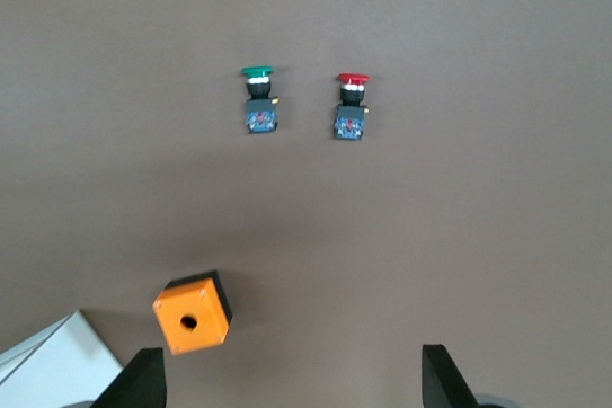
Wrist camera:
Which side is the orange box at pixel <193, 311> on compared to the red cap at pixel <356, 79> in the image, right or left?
left
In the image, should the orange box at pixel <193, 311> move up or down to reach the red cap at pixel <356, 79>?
up
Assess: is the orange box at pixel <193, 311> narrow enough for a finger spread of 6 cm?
no
